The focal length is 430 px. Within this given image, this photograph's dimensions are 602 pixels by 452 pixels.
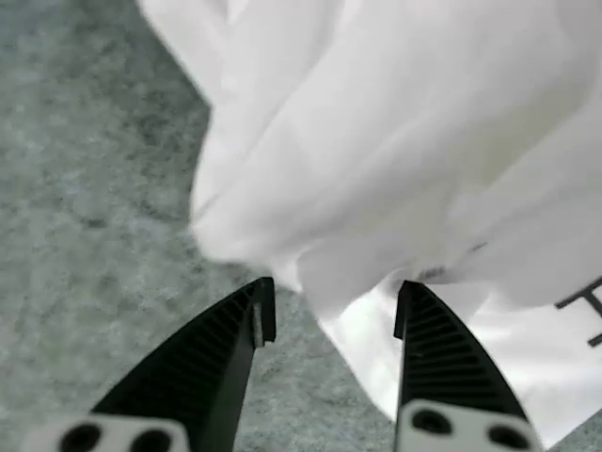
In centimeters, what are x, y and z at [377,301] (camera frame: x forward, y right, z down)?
(15.1, 3.1, 2.8)

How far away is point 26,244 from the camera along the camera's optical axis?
144 millimetres

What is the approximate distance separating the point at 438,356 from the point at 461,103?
78 millimetres

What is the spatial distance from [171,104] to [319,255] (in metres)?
0.067

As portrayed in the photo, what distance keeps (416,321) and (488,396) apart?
0.094 ft

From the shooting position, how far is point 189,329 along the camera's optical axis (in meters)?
0.106

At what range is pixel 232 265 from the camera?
148 mm

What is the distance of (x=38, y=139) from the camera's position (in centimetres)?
13.0

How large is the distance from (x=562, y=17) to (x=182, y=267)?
0.457 feet

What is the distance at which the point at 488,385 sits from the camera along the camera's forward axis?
84mm

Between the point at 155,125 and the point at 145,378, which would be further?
the point at 155,125

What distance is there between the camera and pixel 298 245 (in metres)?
0.143

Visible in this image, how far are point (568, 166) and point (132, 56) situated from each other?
134 millimetres

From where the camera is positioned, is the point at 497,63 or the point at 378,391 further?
the point at 378,391

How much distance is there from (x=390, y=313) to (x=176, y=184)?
87 mm

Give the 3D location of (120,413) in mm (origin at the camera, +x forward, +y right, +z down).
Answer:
(78, -31, 35)

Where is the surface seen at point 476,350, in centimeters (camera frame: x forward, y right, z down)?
(9.4, 4.1, 2.8)

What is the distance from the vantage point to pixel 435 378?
3.42 inches

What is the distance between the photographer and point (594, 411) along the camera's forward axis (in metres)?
0.176

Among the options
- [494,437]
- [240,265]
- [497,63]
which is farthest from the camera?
[240,265]

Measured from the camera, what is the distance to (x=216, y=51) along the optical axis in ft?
0.394

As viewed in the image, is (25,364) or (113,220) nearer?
(113,220)

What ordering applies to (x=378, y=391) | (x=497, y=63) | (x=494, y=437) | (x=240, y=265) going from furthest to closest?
(x=378, y=391) > (x=240, y=265) > (x=497, y=63) > (x=494, y=437)
